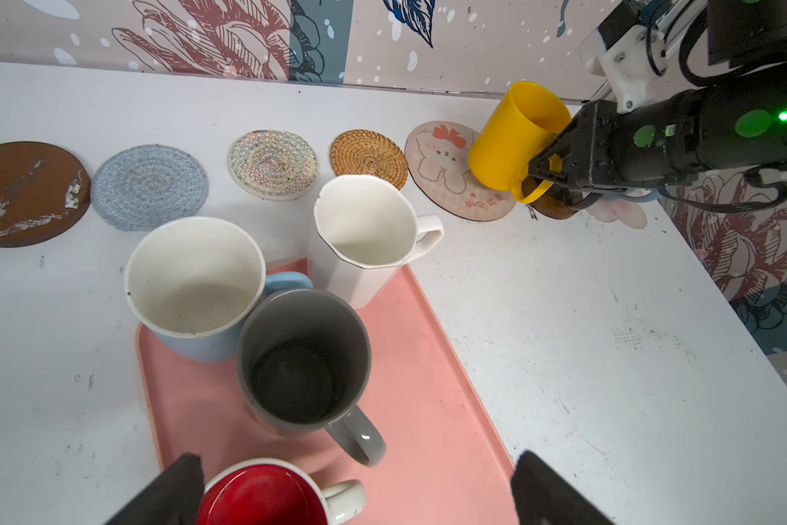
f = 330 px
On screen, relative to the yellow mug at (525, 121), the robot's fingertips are lower.
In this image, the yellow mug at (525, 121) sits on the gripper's right.
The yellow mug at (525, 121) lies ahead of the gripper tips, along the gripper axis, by 32.2 cm.
